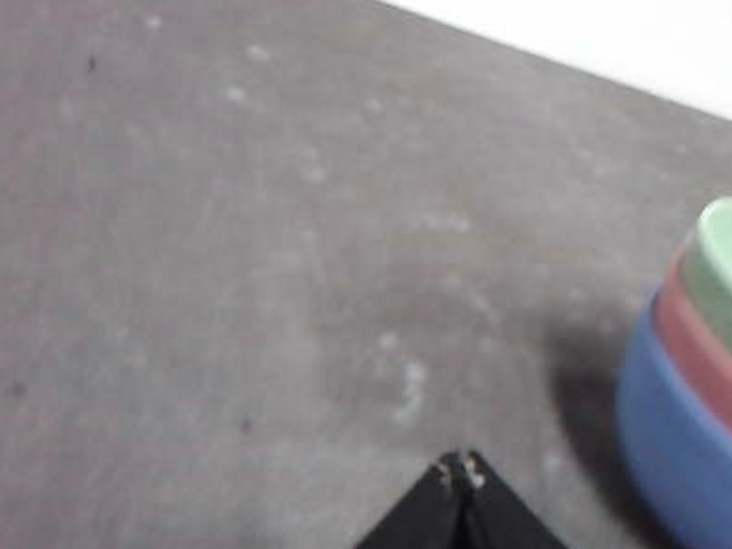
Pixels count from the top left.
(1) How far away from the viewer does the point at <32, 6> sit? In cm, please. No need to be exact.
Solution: About 53 centimetres
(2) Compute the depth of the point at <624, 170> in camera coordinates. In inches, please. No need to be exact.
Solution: About 26 inches
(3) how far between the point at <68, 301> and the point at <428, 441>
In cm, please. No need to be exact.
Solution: About 15 centimetres
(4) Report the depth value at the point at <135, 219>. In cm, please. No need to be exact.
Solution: About 39 centimetres
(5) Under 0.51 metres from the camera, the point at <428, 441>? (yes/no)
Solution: Yes
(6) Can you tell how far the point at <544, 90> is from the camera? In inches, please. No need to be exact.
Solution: About 30 inches
